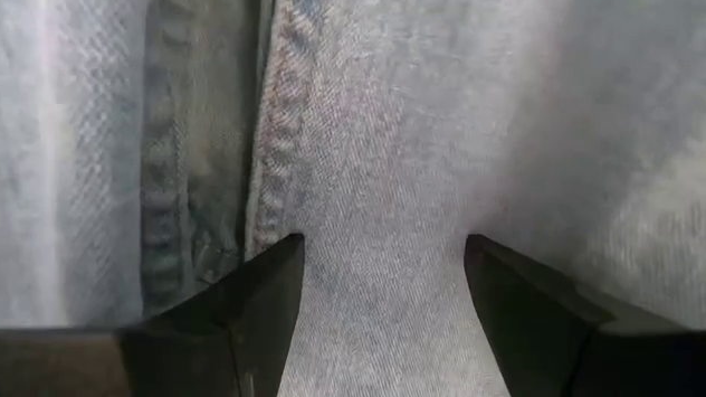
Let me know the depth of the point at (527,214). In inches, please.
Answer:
4.3 inches
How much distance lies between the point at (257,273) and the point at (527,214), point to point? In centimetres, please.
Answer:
8.1 centimetres
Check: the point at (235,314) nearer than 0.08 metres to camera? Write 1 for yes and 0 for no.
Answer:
1
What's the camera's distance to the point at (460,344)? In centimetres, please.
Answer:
11.8 centimetres
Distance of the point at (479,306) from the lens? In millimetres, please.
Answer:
102 millimetres
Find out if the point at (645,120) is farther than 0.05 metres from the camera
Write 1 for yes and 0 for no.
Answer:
1
